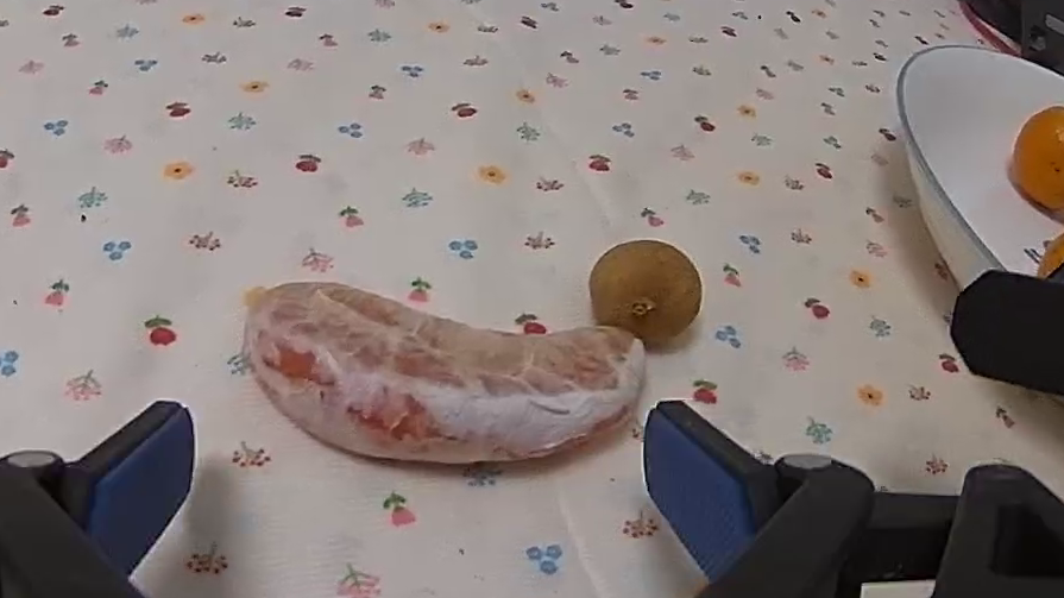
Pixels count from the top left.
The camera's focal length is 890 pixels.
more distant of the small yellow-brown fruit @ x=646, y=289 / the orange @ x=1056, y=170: the orange
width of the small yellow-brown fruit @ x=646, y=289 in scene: 2.8 cm
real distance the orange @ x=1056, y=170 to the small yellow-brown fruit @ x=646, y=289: 20.1 cm
